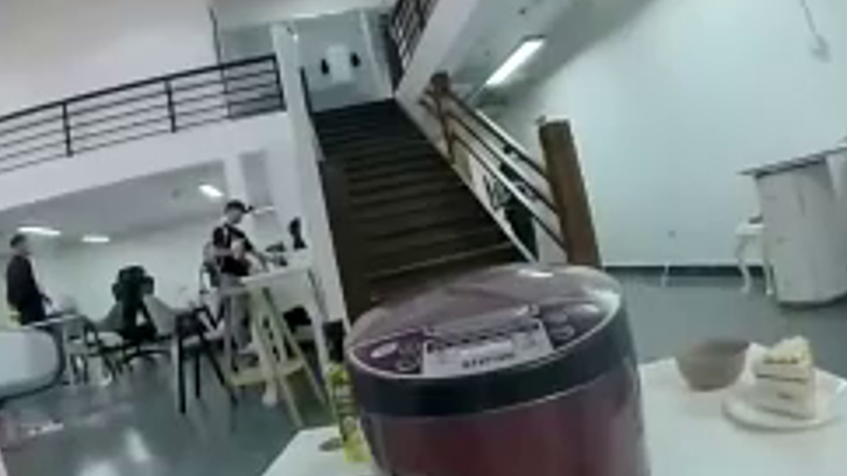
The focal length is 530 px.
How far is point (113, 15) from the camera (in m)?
6.696
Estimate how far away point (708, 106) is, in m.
3.321
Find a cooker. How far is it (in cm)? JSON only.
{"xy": [495, 383], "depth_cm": 33.5}
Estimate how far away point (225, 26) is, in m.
7.232
